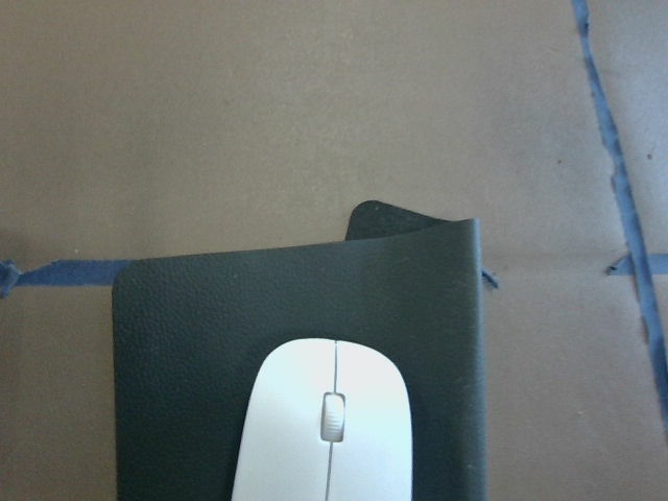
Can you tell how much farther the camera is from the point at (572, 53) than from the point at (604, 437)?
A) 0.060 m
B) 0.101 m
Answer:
A)
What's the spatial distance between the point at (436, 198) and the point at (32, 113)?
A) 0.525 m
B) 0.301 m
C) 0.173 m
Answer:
C)
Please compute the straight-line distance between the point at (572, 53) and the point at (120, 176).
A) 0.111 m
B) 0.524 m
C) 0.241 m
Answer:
C)
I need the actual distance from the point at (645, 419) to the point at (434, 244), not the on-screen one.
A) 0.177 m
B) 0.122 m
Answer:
B)
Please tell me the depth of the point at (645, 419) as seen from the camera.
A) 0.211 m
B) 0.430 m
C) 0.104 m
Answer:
A)
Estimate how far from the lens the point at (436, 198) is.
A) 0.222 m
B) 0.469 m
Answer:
A)
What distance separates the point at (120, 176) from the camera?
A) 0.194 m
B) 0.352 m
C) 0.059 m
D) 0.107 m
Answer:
A)
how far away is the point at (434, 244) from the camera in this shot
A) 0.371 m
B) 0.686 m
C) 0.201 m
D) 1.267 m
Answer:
C)
